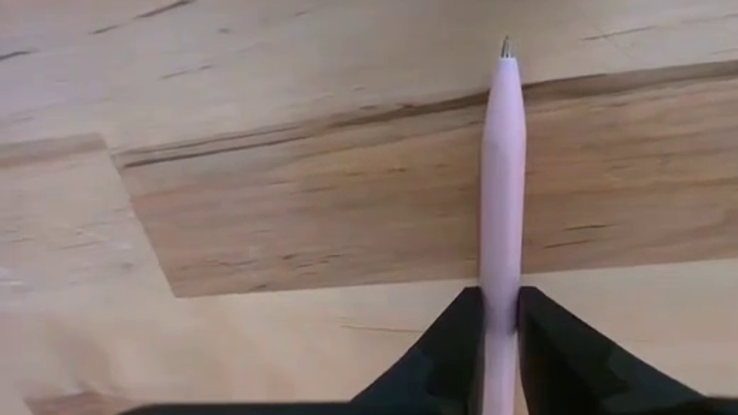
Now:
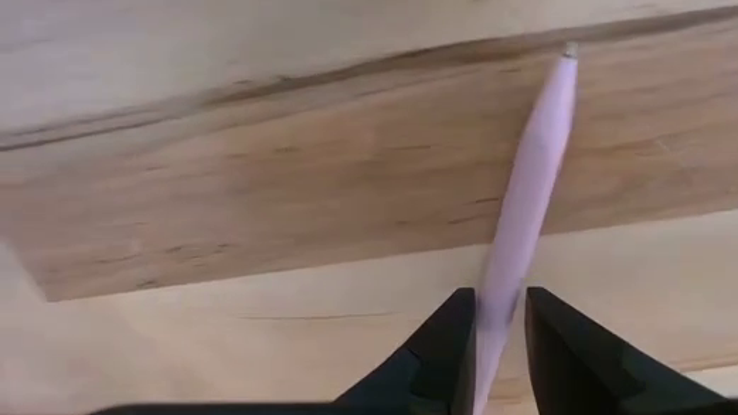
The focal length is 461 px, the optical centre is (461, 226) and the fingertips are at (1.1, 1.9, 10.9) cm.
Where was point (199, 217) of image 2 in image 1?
[314, 228]
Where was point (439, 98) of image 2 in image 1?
[546, 128]
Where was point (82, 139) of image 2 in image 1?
[227, 153]
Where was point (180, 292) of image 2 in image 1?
[292, 297]
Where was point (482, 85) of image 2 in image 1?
[588, 118]
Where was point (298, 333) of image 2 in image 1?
[379, 343]
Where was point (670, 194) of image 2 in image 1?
out of view
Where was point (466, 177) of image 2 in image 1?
[564, 205]
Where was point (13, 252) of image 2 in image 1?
[154, 251]
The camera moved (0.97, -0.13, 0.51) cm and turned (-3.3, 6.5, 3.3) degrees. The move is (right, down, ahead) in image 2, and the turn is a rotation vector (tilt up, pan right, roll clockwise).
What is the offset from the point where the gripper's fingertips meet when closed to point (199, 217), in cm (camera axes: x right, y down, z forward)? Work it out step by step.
Match in image 1: (314, 228)
Lens distortion: small
Corrected for the turn = (314, 228) rotated by (3.3, -6.5, -3.3) degrees = (253, 211)
Disparity in x = 253 - 199 = 54 px
Pixels from centre = 253 - 461 = -208 px
Depth = (focal length · move right - pixels from centre · move ahead) / disparity = (461 · 0.97 - (-208) · 0.51) / 54 = (447.17 - (-106.08)) / 54 = 553.25 / 54 = 10.2 cm
Right of the camera = (x - centre x) · depth / focal length = (199 - 461) · 10.2 / 461 = -5.8 cm
Down from the camera = (y - centre y) · depth / focal length = (217 - 226) · 10.2 / 461 = -0.2 cm
From the fingertips = (right, down, depth) - fingertips = (-5.8, -0.2, 10.2) - (1.1, 1.9, 10.9) = (-6.9, -2.1, -0.7) cm
Is that point where the fingertips would close? no
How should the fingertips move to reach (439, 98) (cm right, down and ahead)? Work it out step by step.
Match in image 1: (546, 128)
Lens distortion: small
Corrected for the turn = (546, 128) rotated by (3.3, -6.5, -3.3) degrees = (487, 98)
Disparity in x = 487 - 439 = 48 px
Pixels from centre = 487 - 461 = 26 px
Depth = (focal length · move right - pixels from centre · move ahead) / disparity = (461 · 0.97 - 26 · 0.51) / 48 = (447.17 - 13.26) / 48 = 433.91 / 48 = 9.0 cm
Right of the camera = (x - centre x) · depth / focal length = (439 - 461) · 9.0 / 461 = -0.4 cm
Down from the camera = (y - centre y) · depth / focal length = (98 - 226) · 9.0 / 461 = -2.5 cm
From the fingertips = (right, down, depth) - fingertips = (-0.4, -2.5, 9.0) - (1.1, 1.9, 10.9) = (-1.5, -4.4, -1.9) cm
Is that point where the fingertips would close? no
